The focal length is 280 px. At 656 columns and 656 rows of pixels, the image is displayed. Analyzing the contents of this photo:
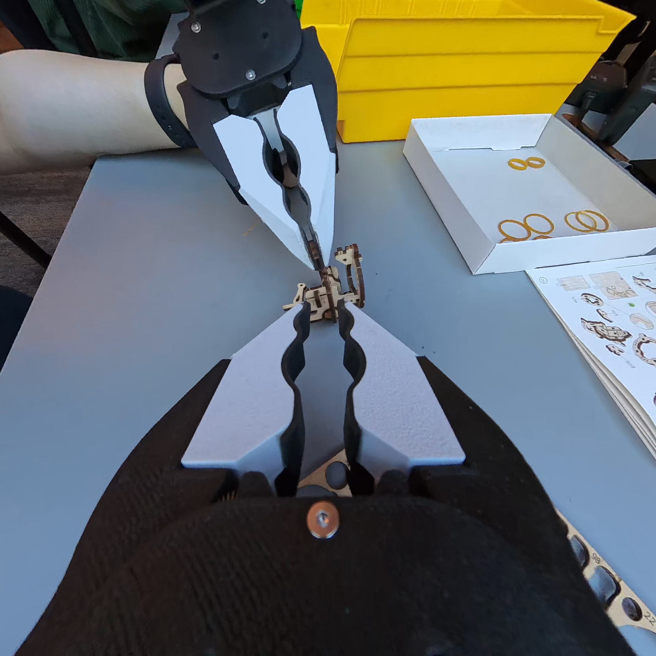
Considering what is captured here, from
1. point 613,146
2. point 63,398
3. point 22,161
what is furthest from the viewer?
point 613,146

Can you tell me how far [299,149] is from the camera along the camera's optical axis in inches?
6.33

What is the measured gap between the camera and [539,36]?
26.0cm

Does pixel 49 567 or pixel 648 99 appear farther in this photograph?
pixel 648 99

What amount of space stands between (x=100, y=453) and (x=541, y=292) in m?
0.317

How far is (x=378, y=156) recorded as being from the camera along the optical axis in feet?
1.017

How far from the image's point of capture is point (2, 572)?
0.403 feet

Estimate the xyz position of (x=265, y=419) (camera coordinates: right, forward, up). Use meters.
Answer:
(-0.017, 0.074, -0.024)

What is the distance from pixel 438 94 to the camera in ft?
0.950

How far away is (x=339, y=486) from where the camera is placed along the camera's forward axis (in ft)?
0.481

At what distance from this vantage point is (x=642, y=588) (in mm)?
131

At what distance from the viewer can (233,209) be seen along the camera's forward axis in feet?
0.831

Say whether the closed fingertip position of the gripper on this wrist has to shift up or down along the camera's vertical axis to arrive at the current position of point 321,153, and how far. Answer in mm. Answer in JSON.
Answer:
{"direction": "up", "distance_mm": 88}

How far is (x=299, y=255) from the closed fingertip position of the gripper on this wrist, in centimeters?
3.9

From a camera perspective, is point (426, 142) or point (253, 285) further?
point (426, 142)

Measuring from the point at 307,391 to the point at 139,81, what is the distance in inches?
11.69

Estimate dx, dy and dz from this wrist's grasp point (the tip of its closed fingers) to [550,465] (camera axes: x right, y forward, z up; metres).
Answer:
(0.128, 0.004, -0.092)

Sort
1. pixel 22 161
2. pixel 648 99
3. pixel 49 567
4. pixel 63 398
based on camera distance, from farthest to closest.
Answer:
pixel 648 99
pixel 22 161
pixel 63 398
pixel 49 567

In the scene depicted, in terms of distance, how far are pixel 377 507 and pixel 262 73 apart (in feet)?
0.696

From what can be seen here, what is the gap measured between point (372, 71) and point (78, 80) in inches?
10.18

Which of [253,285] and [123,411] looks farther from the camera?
[253,285]

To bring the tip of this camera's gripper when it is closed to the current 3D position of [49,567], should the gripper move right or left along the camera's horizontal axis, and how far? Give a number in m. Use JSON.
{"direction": "left", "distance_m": 0.124}

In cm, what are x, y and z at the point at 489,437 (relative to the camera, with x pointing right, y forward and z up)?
(4.0, 6.9, -2.7)

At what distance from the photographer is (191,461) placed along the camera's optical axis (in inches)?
2.52

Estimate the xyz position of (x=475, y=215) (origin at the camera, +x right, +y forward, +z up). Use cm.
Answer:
(14.2, 26.5, 10.8)

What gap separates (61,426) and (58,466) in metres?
0.022

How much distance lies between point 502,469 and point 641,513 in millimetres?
168
